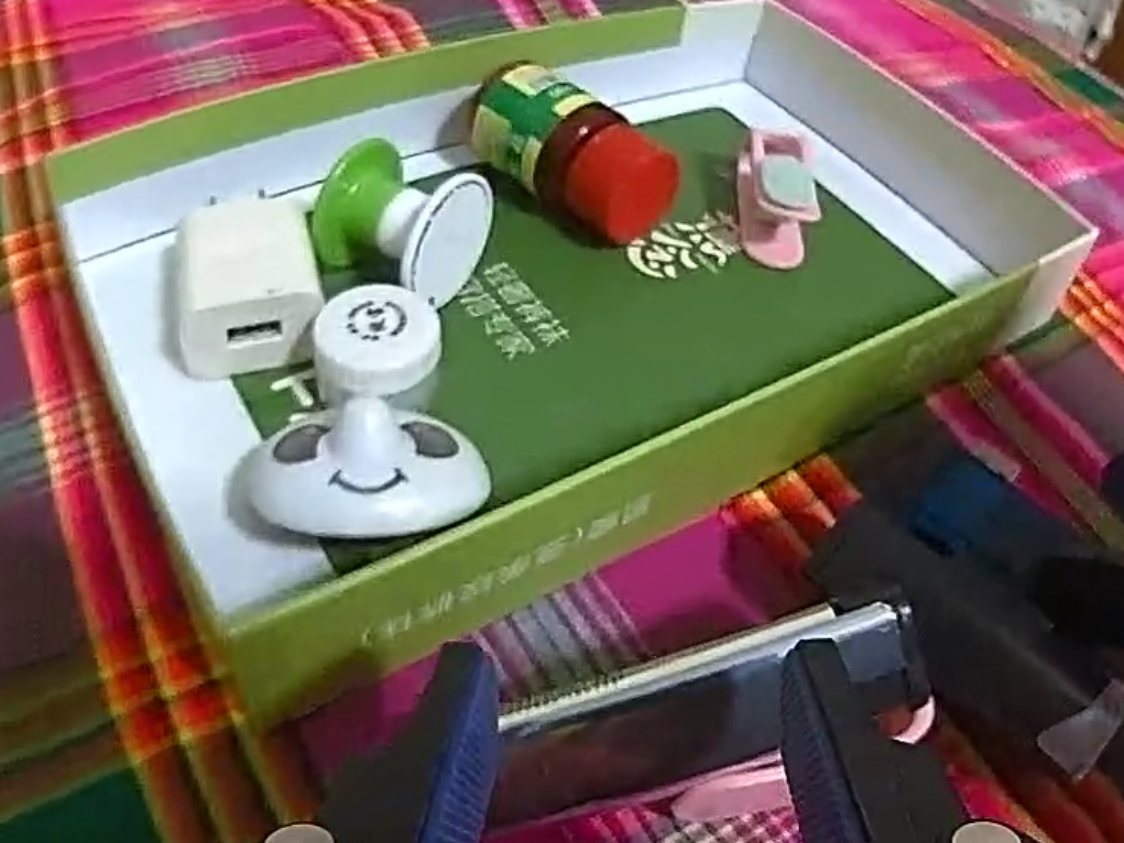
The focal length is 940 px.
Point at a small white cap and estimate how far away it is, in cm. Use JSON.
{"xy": [374, 336], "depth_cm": 18.5}
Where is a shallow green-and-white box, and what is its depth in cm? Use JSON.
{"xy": [307, 631], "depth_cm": 13.1}
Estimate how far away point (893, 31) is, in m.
0.40
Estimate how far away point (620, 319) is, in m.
0.23
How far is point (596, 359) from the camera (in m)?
0.22
